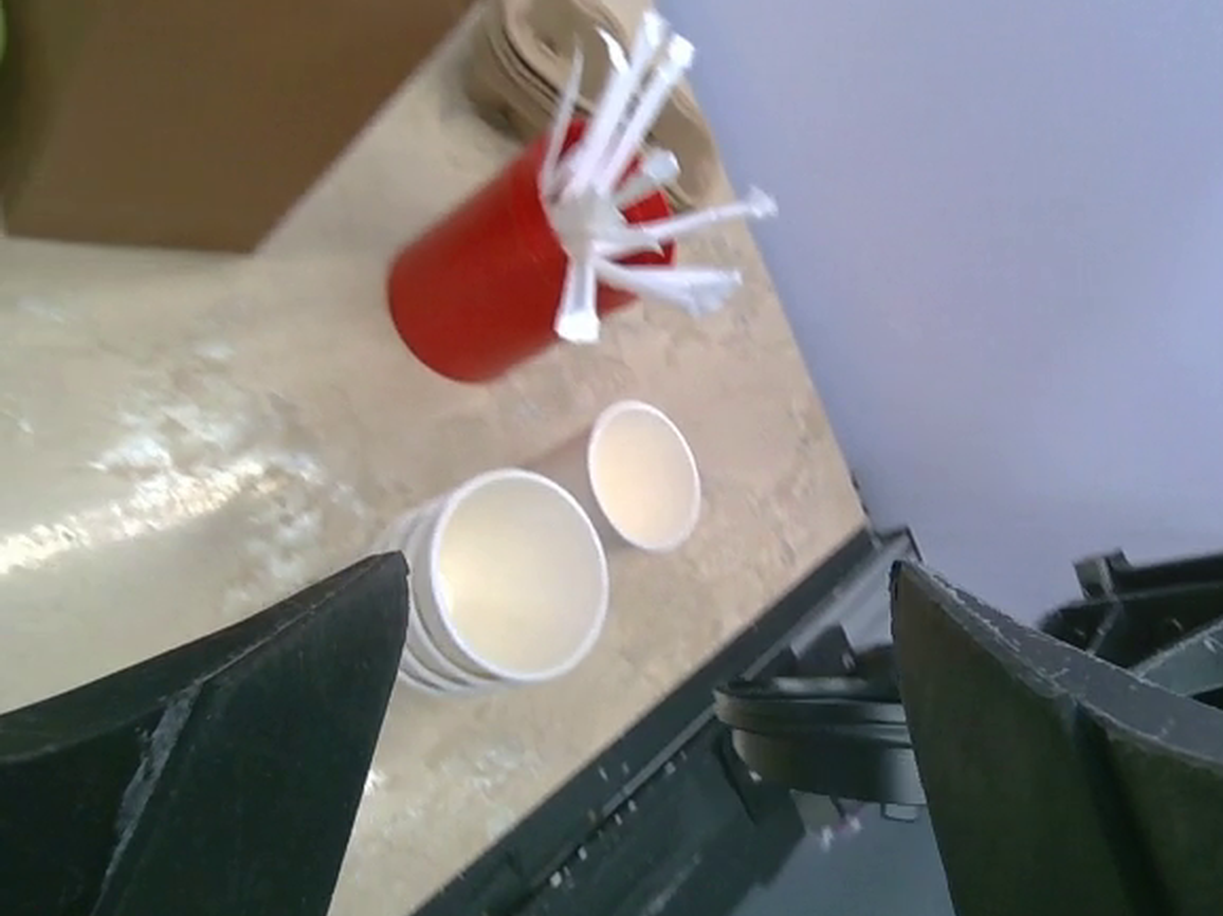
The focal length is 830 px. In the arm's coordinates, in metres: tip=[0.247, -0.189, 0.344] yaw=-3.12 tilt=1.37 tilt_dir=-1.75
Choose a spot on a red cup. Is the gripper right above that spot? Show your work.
Red cup: pixel (483, 284)
Where the gripper would land: (139, 722)
Offset right in the picture: about 0.090 m
Offset up in the picture: about 0.235 m
Picture right, in the arm's axes = (cos(yaw), sin(yaw)) = (cos(-3.12), sin(-3.12)) = (-1.000, -0.022)
Picture up, in the arm's axes = (-sin(yaw), cos(yaw)) = (0.022, -1.000)
Move = offset right * picture right + offset up * picture up = 0.090 * (-1.000, -0.022) + 0.235 * (0.022, -1.000) = (-0.085, -0.237) m
Goal = tip + move = (0.247, -0.189) + (-0.085, -0.237) = (0.162, -0.426) m
Length of the move = sqrt((-0.085)^2 + (-0.237)^2) = 0.252 m
Lined up (within 0.02 m)? 0.252 >= 0.02, so no
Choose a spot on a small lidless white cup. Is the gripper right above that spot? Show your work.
Small lidless white cup: pixel (640, 474)
Where the gripper would land: (139, 722)
Offset right in the picture: about 0.212 m
Offset up in the picture: about 0.156 m
Picture right, in the arm's axes = (cos(yaw), sin(yaw)) = (cos(-3.12), sin(-3.12)) = (-1.000, -0.022)
Picture up, in the arm's axes = (-sin(yaw), cos(yaw)) = (0.022, -1.000)
Move = offset right * picture right + offset up * picture up = 0.212 * (-1.000, -0.022) + 0.156 * (0.022, -1.000) = (-0.209, -0.161) m
Goal = tip + move = (0.247, -0.189) + (-0.209, -0.161) = (0.038, -0.350) m
Length of the move = sqrt((-0.209)^2 + (-0.161)^2) = 0.264 m
Lined up (within 0.02 m)? 0.264 >= 0.02, so no
